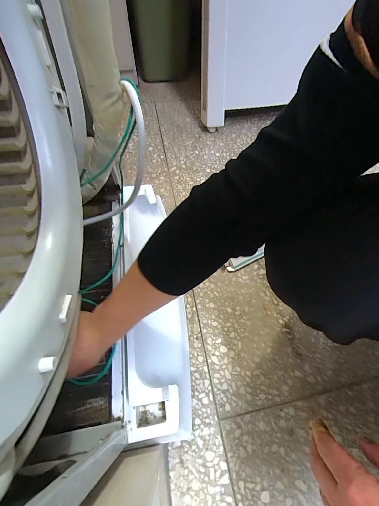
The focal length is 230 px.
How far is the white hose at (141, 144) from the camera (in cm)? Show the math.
Endpoints: (128, 81), (90, 224)
Real size ≈ 24.3 cm
Apparent size = √((128 - 90)² + (224 - 81)²) = 148 px
Depth = focal length · real size / apparent size = 230 · 24.3 / 148 = 37.8 cm
